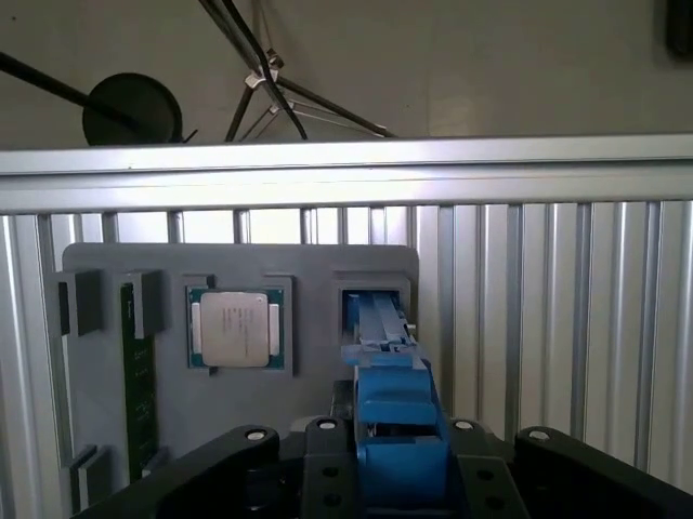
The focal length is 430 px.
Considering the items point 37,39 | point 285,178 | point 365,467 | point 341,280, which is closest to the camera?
point 365,467

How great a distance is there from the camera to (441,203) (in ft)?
0.822

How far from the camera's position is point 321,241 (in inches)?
9.89

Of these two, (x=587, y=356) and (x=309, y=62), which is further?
(x=309, y=62)

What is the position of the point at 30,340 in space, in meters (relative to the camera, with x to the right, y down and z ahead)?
(-0.190, 0.045, 0.255)

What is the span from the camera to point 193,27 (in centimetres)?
101.4

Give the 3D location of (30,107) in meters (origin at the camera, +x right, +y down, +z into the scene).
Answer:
(-0.759, -0.381, 1.021)

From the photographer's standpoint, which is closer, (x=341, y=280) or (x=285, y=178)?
(x=341, y=280)

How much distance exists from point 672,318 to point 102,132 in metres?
1.099

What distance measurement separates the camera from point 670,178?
0.820 ft

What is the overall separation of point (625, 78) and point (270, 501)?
1260 mm

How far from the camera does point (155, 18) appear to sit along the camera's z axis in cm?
101.3

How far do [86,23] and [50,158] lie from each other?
1.024 m

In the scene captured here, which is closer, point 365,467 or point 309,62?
point 365,467

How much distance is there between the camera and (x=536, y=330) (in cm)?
25.4

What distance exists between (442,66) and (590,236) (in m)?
0.904

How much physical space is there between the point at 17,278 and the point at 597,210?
34.6 centimetres

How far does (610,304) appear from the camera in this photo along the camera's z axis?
25.3 centimetres

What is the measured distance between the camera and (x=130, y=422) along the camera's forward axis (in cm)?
23.5

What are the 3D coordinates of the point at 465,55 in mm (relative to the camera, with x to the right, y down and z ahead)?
(286, -505, 1023)

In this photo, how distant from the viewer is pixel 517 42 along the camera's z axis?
40.24 inches

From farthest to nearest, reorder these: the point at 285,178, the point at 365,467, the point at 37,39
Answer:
the point at 37,39 > the point at 285,178 > the point at 365,467

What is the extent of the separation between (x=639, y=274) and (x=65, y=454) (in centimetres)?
36.3
